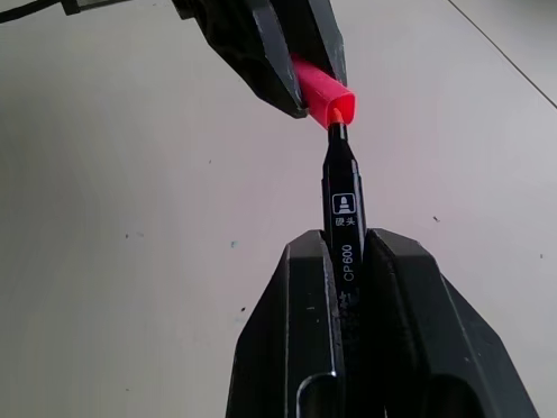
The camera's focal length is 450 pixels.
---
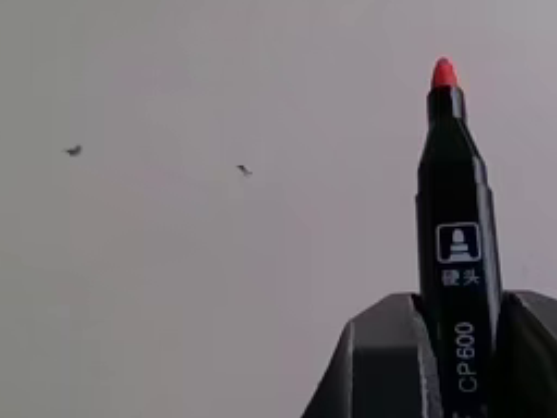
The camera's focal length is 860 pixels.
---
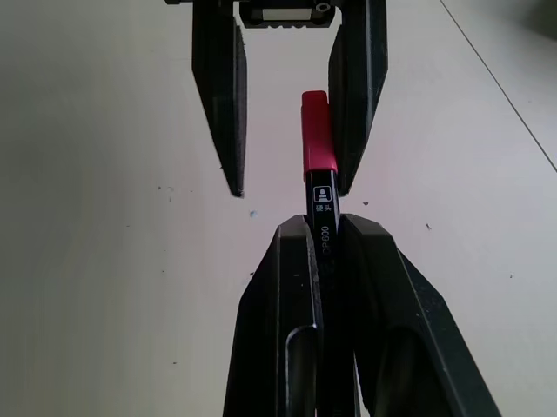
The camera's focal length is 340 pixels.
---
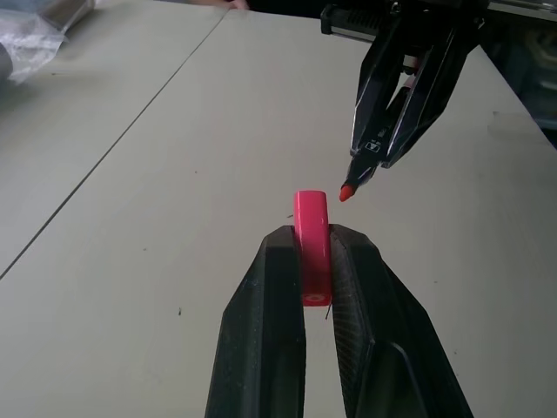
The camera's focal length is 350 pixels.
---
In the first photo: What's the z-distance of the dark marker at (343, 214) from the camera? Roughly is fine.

4 in

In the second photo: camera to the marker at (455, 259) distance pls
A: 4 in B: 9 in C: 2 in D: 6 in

A

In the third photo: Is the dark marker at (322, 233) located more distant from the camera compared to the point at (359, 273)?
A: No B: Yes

B

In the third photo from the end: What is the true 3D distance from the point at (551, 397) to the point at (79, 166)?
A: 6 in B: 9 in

A

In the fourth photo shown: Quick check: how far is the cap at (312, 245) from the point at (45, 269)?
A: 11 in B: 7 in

B

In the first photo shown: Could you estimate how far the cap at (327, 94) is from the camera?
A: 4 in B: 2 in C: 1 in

A

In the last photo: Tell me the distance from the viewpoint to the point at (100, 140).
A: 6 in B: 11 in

B

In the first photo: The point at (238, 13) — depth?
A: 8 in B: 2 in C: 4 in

C

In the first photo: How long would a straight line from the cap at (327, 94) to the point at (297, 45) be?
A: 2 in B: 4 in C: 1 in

C

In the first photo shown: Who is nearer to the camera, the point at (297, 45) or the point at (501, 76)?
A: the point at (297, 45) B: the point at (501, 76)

A

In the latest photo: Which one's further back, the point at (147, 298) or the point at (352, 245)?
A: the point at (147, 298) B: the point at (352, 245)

A

